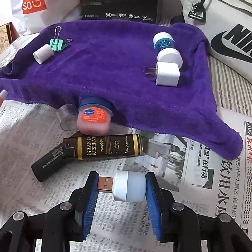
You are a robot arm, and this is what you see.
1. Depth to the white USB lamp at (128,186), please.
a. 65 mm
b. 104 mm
b
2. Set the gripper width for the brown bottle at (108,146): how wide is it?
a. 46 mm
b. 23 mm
b
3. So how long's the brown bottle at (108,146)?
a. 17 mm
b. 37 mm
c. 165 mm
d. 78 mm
d
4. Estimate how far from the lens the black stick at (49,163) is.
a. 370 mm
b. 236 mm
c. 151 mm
c
